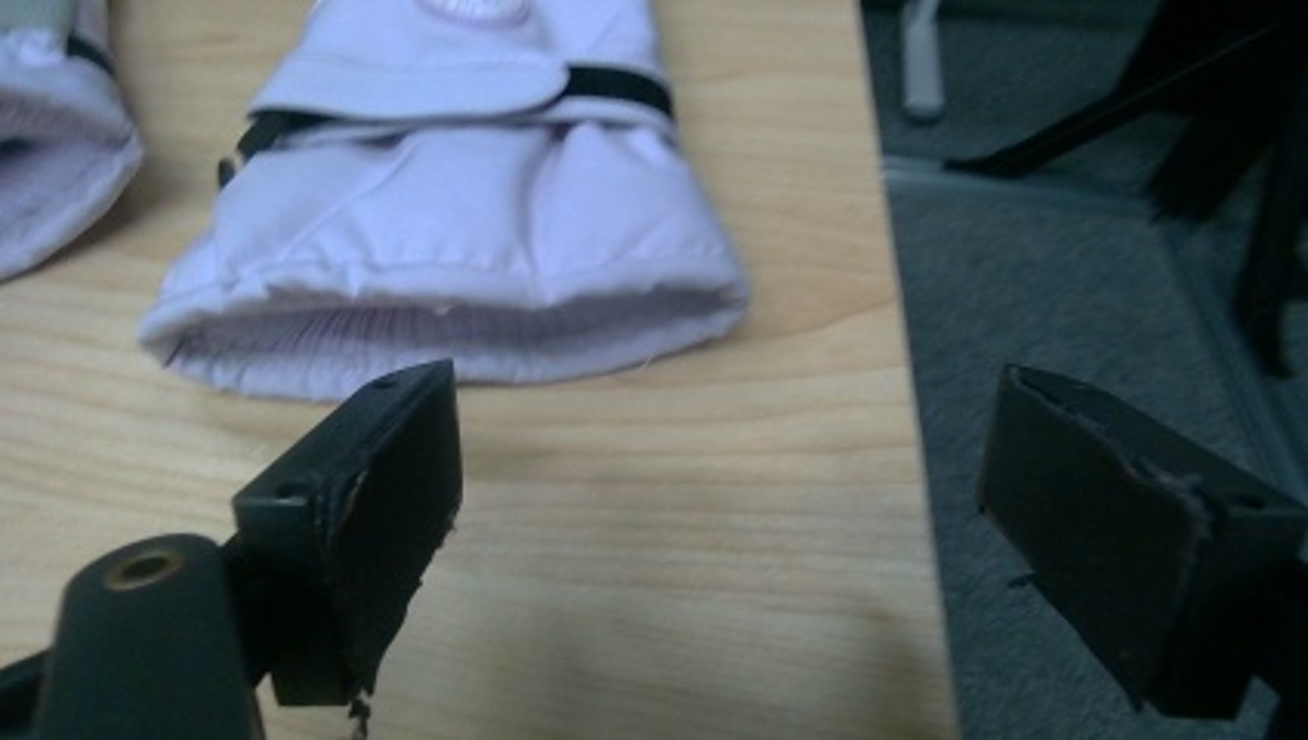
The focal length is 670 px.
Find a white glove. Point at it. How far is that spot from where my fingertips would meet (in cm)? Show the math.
Where the fingertips would meet: at (706, 408), depth ≈ 11.2 cm
White glove: at (464, 217), depth ≈ 12.6 cm
Ahead = object depth − fingertip depth = 12.6 − 11.2 = 1.4 cm
Right of the fingertips ≈ -4.4 cm
Down from the fingertips ≈ -3.5 cm
Straight-line distance = √(ahead² + right² + down²) = √(1.4² + (-4.4)² + (-3.5)²) = 5.8 cm
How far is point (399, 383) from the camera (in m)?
0.085
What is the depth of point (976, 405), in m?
0.915
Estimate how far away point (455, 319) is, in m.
0.128
